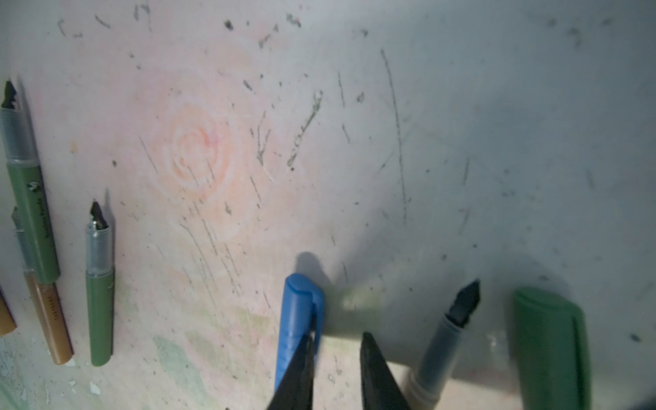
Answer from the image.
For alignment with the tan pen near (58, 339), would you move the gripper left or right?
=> Left.
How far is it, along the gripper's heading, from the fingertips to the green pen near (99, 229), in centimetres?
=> 4.7 centimetres.
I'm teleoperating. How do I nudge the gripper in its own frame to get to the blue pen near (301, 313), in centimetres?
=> Left by 1.2 centimetres, up by 1.3 centimetres, forward by 0.3 centimetres.
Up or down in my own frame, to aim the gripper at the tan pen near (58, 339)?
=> Down.
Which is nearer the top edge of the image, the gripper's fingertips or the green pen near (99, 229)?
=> The green pen near (99, 229).
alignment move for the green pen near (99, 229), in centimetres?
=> Left by 13.0 centimetres, up by 2.3 centimetres.
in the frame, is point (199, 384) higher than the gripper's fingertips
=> No.
